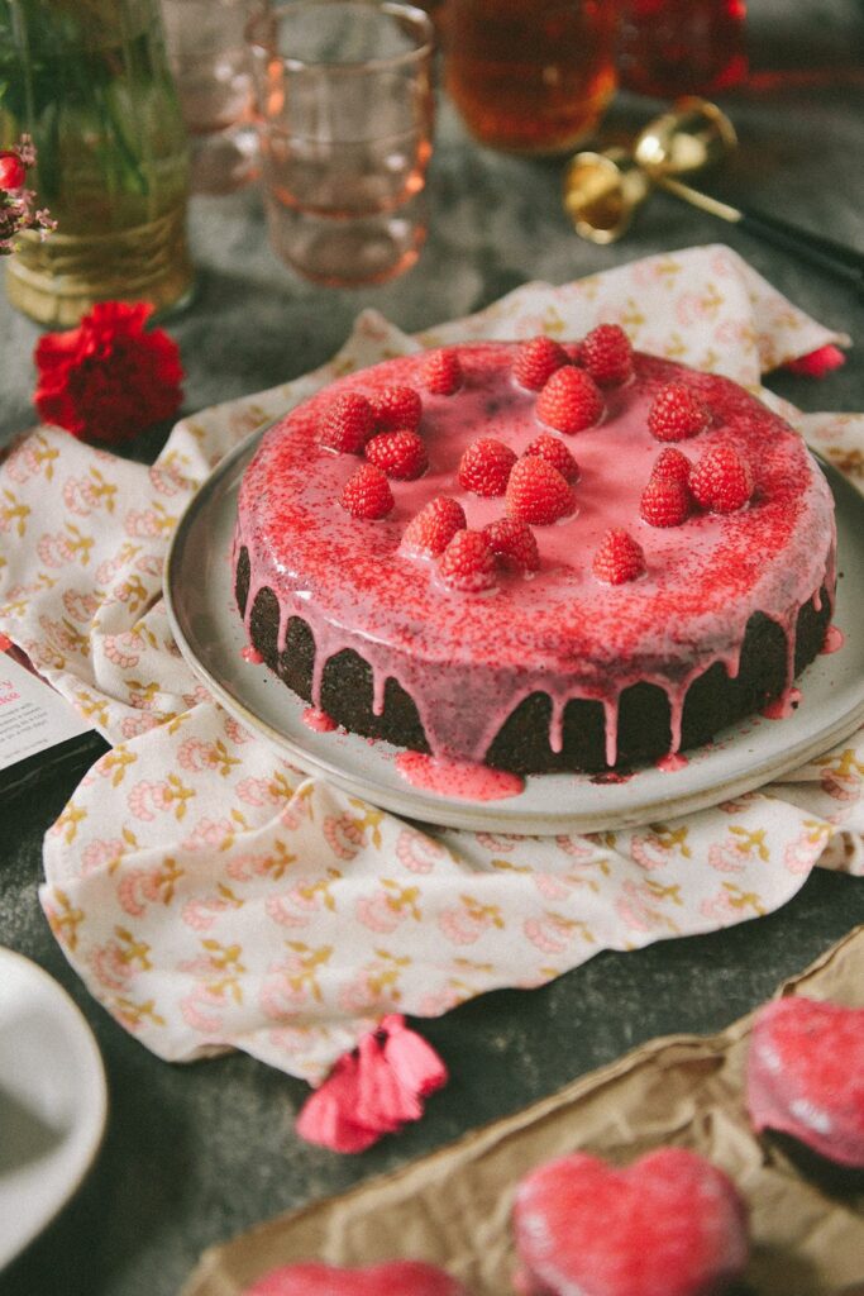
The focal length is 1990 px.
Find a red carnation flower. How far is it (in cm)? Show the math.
Pixel: (108, 375)
Edge pixels: (34, 401), (177, 348)
Size in pixels = sqrt((177 - 34)^2 + (401 - 348)^2) = 153 px
Actual size ≈ 6.3 cm
Depth = focal length * actual size / size in pixels = 1990 * 6.3 / 153 = 81.9 cm
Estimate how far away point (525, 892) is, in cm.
64.0
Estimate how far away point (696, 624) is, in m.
0.662
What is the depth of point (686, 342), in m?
0.870
